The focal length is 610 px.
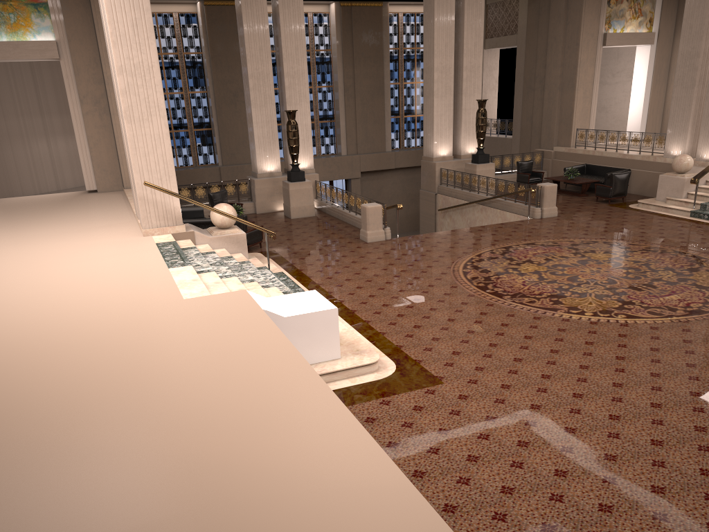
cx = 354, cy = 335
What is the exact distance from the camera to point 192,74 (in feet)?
74.7

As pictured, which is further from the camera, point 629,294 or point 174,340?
point 629,294

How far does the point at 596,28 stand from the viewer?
1950 centimetres

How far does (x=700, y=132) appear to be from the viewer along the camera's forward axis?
629 inches

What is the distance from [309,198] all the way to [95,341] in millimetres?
11340

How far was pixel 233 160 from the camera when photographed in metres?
23.7

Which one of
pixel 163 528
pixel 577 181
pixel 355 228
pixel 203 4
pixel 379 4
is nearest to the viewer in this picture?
pixel 163 528

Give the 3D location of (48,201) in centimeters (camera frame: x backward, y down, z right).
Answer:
(-1513, -332, -760)

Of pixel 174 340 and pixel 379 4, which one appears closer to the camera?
pixel 174 340

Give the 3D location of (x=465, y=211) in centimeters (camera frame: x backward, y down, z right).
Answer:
(-1834, -374, 334)

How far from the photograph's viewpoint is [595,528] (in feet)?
15.6

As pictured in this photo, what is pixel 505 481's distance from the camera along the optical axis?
5.36m

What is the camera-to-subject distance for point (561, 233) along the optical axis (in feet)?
45.6

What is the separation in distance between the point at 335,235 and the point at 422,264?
3.39m

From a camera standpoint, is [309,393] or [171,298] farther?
[171,298]

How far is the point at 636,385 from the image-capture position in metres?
6.91

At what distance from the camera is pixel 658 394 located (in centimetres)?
669

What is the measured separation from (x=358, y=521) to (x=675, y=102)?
17.3m

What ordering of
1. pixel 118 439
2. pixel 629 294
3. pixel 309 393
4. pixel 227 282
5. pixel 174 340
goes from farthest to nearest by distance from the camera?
pixel 629 294 > pixel 227 282 > pixel 174 340 > pixel 309 393 > pixel 118 439

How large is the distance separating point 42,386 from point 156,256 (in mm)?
4501

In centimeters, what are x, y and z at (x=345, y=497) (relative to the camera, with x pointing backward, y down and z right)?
(-368, 97, -5)

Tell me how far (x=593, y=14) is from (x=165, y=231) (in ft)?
52.7

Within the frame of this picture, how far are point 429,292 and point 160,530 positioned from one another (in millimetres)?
7482
